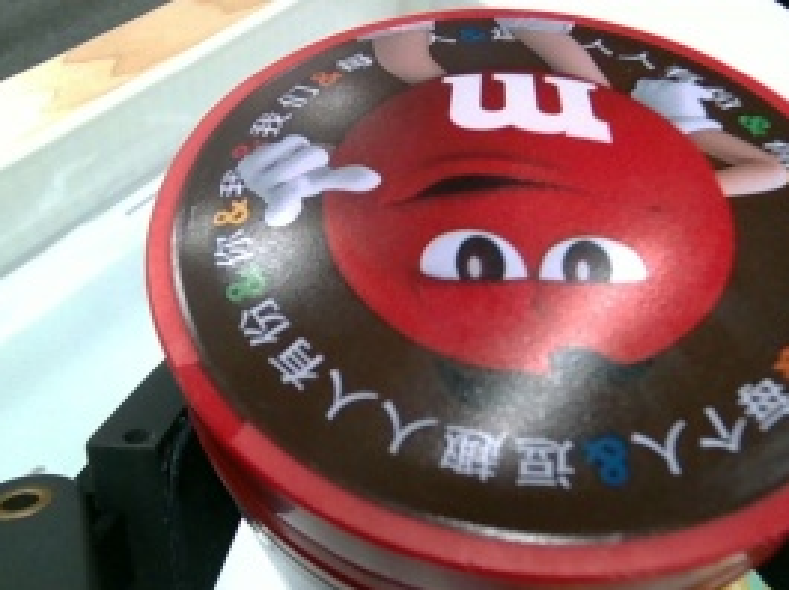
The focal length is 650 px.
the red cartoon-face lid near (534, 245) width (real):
4.0 centimetres
